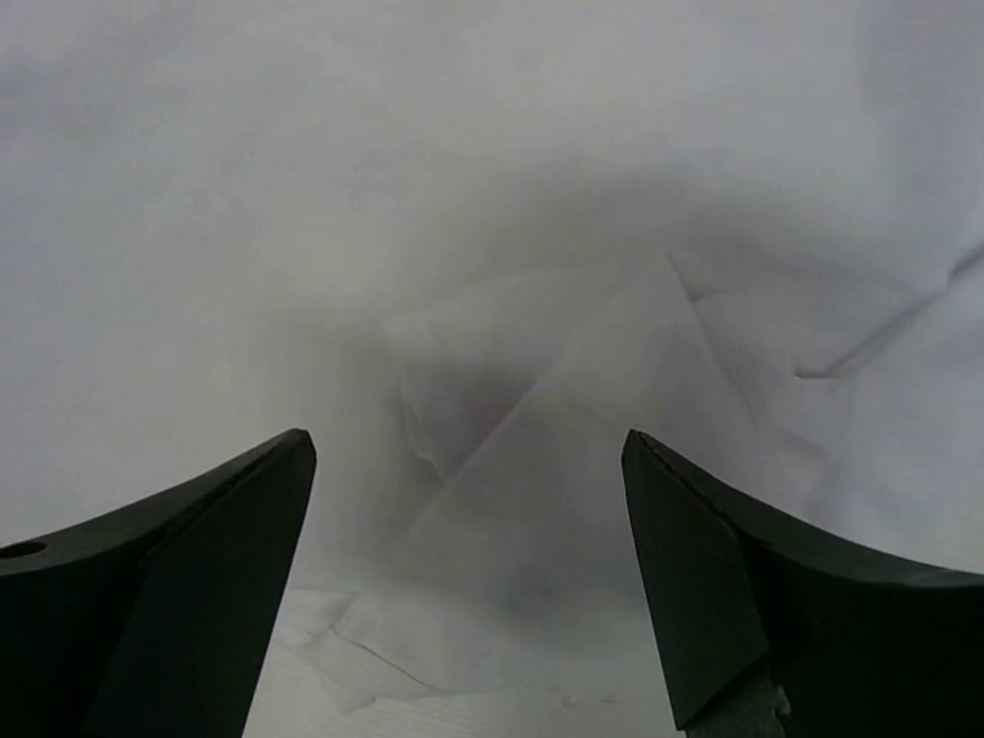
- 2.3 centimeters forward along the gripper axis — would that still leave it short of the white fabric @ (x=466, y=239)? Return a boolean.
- true
